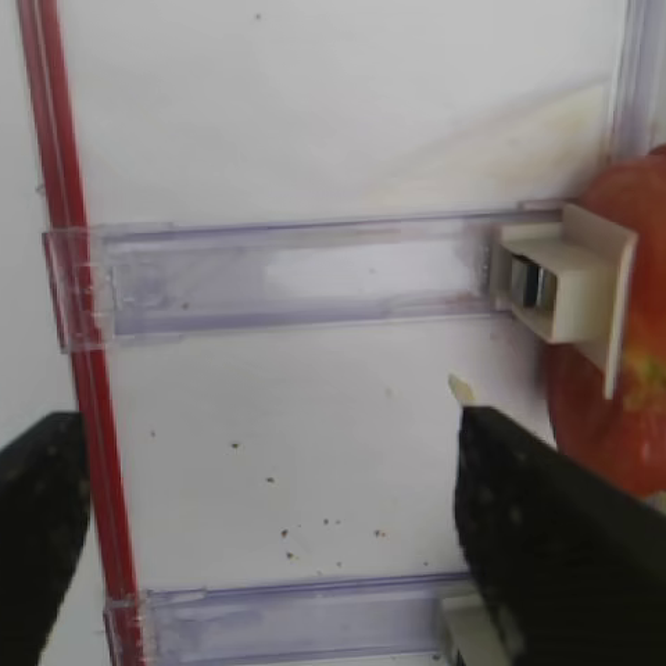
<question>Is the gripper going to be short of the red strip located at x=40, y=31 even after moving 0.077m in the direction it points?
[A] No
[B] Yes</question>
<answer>[B]</answer>
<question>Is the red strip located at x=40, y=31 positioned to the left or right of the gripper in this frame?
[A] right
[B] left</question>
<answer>[B]</answer>
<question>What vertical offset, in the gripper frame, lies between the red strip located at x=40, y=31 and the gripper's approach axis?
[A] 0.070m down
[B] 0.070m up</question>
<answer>[B]</answer>
